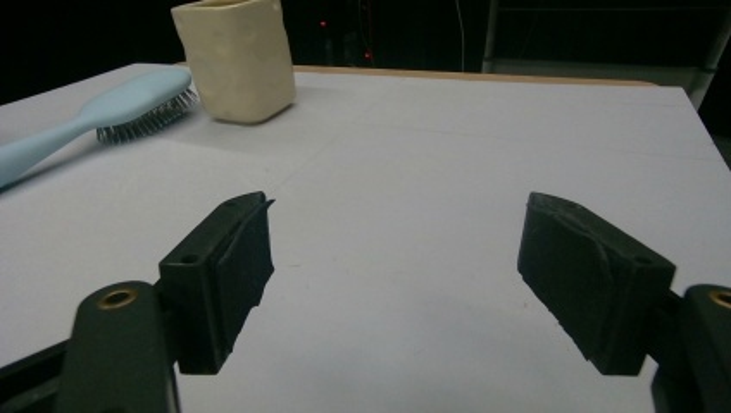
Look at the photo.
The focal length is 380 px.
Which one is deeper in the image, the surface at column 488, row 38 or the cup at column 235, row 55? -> As for the cup at column 235, row 55 and the surface at column 488, row 38, the farther away is the surface at column 488, row 38.
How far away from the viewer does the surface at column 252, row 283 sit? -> From the viewpoint of this photo, the surface at column 252, row 283 is 3.4 in away.
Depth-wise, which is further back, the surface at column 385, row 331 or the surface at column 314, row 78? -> Of the surface at column 385, row 331 and the surface at column 314, row 78, the camera is farther from the surface at column 314, row 78.
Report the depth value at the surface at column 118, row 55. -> Relative to the camera, the surface at column 118, row 55 sits at a depth of 49.4 in.
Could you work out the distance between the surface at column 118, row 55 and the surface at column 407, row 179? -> The estimated distance from the surface at column 407, row 179 to the surface at column 118, row 55 is 55.2 in.
